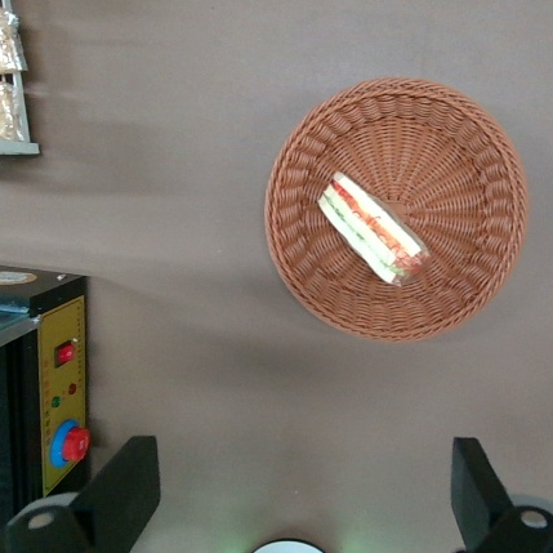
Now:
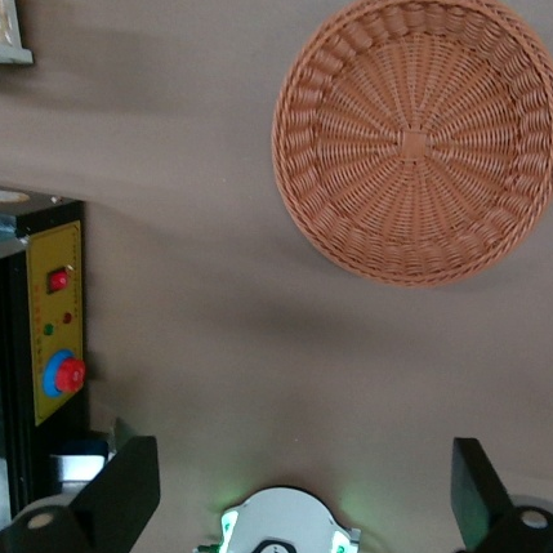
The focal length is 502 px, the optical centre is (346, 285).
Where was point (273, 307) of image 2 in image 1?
[270, 366]
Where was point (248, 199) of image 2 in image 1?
[242, 267]
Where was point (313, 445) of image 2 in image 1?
[313, 496]
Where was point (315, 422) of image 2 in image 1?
[313, 473]
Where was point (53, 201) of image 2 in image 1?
[59, 279]
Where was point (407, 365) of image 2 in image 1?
[398, 413]
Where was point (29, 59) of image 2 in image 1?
[36, 151]
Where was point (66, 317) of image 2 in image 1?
[71, 388]
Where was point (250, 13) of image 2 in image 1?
[240, 104]
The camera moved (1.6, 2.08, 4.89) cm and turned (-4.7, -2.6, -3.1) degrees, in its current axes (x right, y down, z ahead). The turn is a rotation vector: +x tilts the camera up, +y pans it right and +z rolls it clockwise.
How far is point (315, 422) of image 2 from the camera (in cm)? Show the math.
In image 1: (313, 473)
Lens distortion: small
With the camera's turn undone = (313, 473) rotated by (4.7, 2.6, 3.1) degrees = (328, 426)
Disparity in x = 328 - 315 = 13 px
Pixels from centre = 328 - 346 = -18 px
Depth = (focal length × move right - pixels from centre × move ahead) / disparity = (502 × 1.6 - (-18) × 4.89) / 13 = (803.2 - (-88.02)) / 13 = 891.22 / 13 = 68.6 cm
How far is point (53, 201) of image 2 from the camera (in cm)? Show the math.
In image 1: (59, 279)
Lens distortion: small
With the camera's turn undone = (59, 279) rotated by (4.7, 2.6, 3.1) degrees = (89, 224)
Disparity in x = 89 - 53 = 36 px
Pixels from centre = 89 - 346 = -257 px
Depth = (focal length × move right - pixels from centre × move ahead) / disparity = (502 × 1.6 - (-257) × 4.89) / 36 = (803.2 - (-1256.73)) / 36 = 2059.93 / 36 = 57.2 cm
